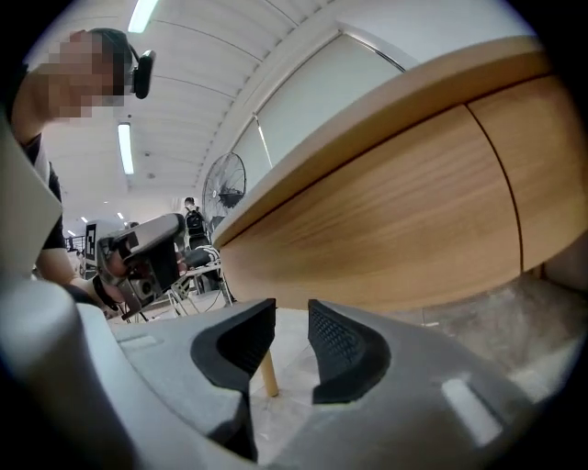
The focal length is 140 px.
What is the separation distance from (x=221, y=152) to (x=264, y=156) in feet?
4.230

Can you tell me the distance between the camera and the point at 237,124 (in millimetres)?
1883

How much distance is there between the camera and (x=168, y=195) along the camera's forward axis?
10.470 feet

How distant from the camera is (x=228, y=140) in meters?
2.146

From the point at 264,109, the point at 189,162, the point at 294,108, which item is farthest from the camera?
the point at 189,162

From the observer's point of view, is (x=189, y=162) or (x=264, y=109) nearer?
(x=264, y=109)

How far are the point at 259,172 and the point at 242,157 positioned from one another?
25.28 inches

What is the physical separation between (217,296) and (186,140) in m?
2.802

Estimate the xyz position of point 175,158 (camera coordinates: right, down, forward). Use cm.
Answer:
(-243.8, -156.1, 221.7)

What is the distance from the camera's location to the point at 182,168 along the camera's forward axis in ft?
8.441

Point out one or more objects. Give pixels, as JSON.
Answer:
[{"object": "table leg", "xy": [267, 374]}]

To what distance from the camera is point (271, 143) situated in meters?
1.636

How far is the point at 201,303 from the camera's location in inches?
40.69

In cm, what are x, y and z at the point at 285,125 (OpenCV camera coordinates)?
(-7.7, -131.2, 145.4)

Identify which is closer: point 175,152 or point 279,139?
point 279,139

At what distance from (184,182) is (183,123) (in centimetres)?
180.2

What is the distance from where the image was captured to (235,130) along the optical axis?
1987 millimetres

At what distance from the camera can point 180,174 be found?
271.9cm
